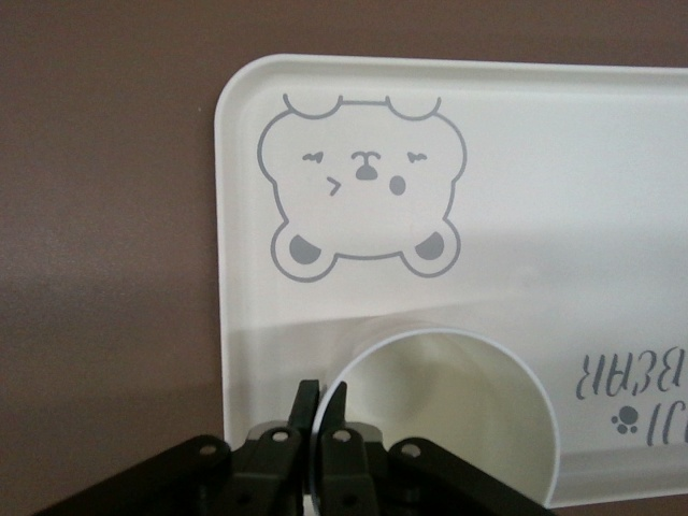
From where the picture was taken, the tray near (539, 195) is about 0.216 m away.
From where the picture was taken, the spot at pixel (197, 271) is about 0.197 m away.
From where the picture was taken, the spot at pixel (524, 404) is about 0.157 m away.
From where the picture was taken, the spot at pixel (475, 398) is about 0.186 m away.
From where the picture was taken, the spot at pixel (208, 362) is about 0.197 m away.
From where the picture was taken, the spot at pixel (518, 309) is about 0.214 m away.
